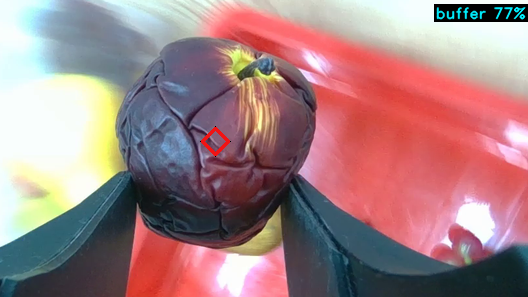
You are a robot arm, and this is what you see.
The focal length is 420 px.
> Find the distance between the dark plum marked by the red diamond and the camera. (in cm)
11.5 centimetres
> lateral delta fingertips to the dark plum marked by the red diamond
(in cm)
Right 0.3 centimetres
